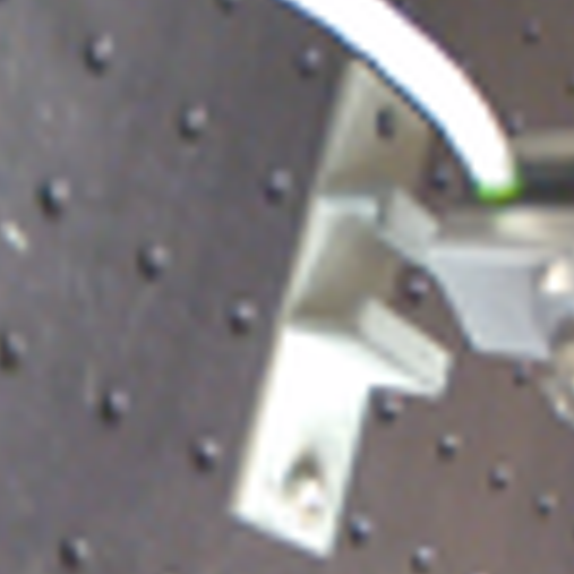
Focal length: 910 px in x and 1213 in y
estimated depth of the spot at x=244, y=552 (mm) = 204
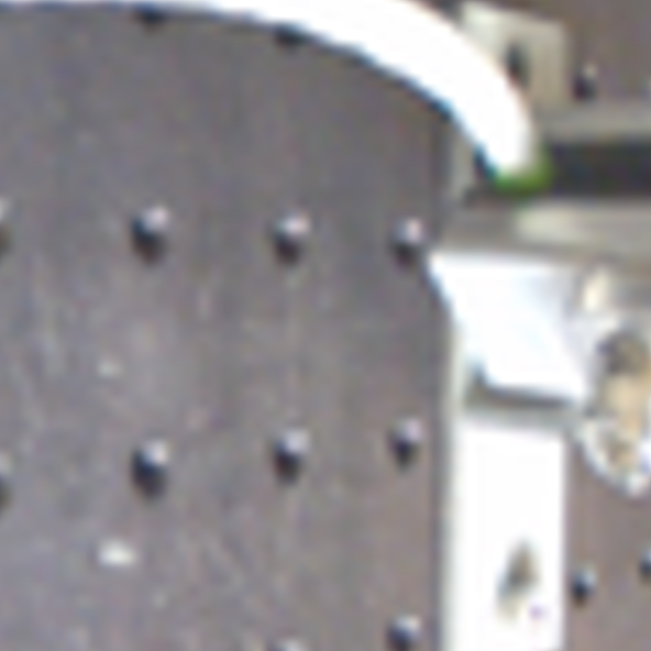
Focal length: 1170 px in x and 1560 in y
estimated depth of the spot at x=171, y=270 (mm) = 162
